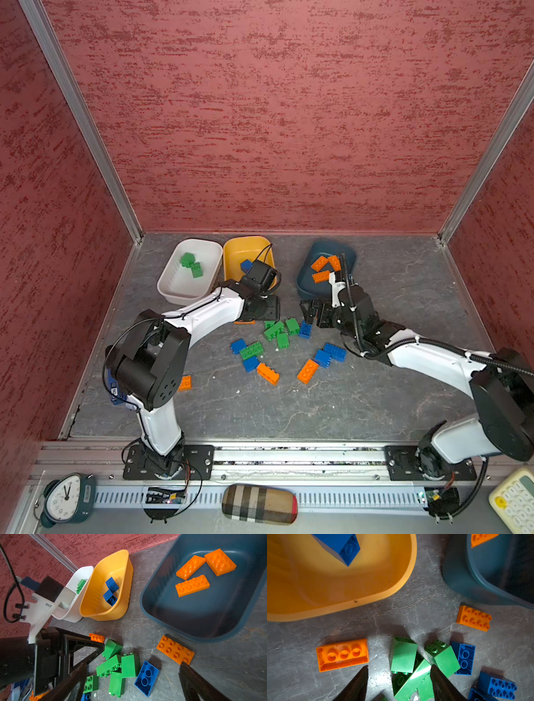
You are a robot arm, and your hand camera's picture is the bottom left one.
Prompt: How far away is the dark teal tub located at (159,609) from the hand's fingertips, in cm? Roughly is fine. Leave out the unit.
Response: 18

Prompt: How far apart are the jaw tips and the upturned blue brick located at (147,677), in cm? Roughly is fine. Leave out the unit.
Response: 11

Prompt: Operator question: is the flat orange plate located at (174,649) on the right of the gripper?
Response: Yes.

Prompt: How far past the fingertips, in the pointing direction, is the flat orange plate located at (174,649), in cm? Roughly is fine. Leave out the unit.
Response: 8

